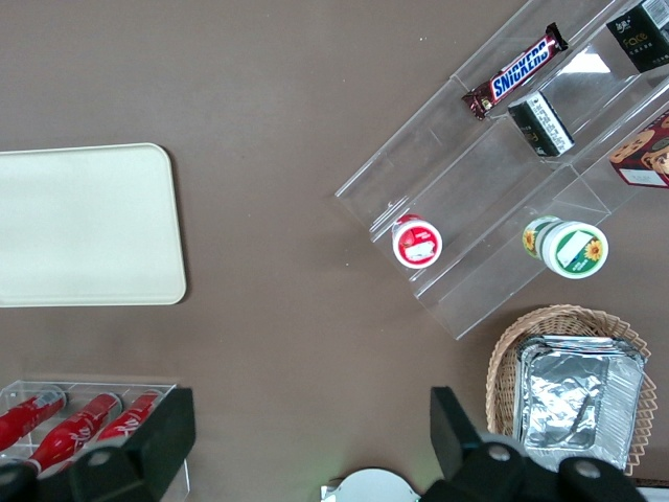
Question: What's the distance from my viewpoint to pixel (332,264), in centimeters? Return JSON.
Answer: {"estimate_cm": 63.2}

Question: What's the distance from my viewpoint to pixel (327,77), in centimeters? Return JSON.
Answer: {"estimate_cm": 57.3}

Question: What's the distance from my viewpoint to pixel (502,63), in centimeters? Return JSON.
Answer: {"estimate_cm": 54.7}

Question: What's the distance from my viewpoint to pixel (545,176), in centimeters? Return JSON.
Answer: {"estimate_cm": 58.4}

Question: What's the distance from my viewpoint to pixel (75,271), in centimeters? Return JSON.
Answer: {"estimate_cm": 67.1}

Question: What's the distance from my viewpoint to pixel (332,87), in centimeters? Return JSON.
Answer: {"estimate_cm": 57.5}

